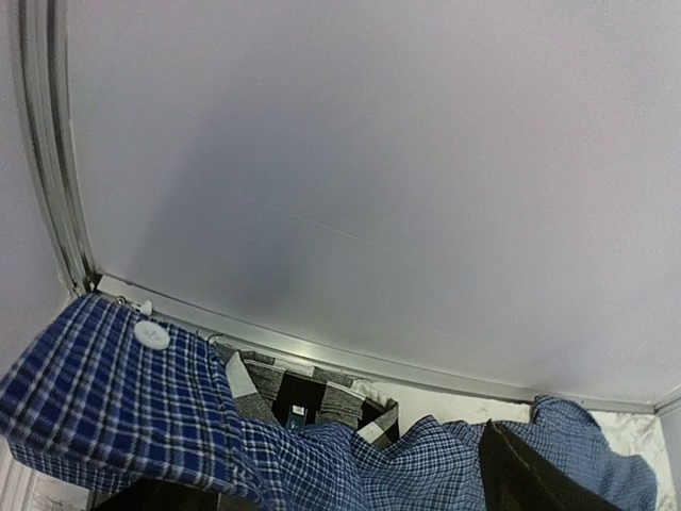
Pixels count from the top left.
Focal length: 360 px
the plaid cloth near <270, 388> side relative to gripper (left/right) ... left
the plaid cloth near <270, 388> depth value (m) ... 0.287
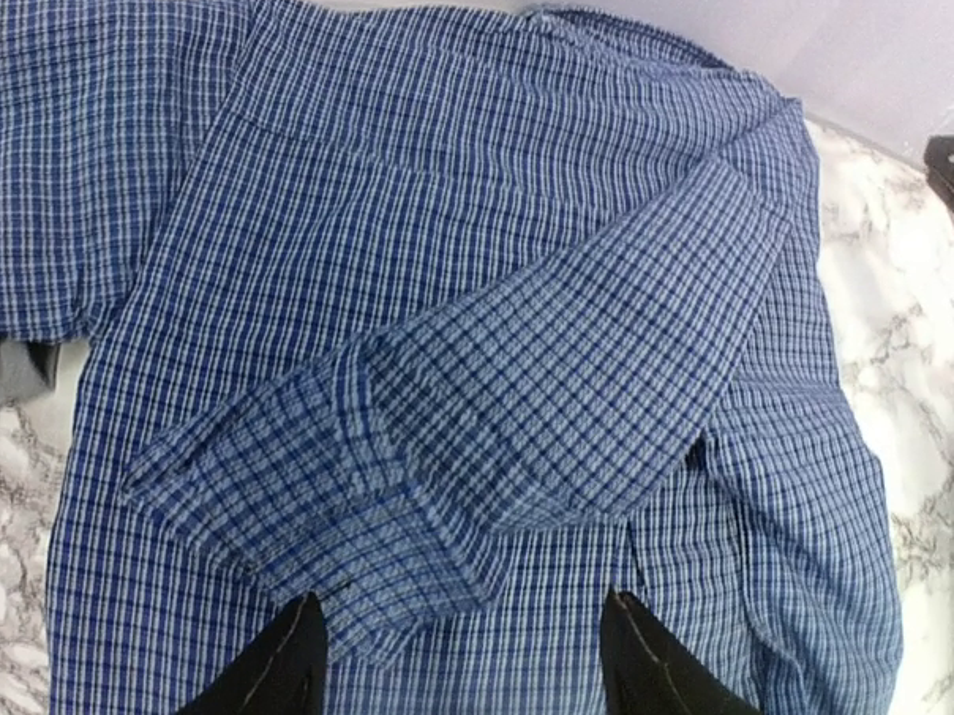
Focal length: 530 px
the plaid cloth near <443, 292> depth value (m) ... 0.238
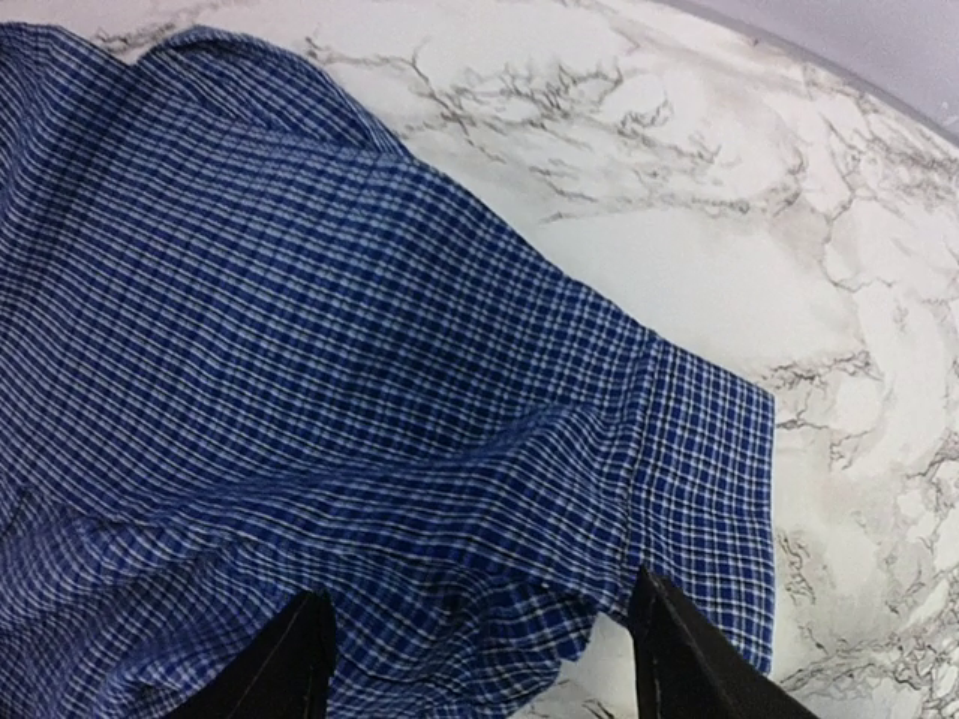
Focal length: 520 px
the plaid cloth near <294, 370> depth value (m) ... 0.165
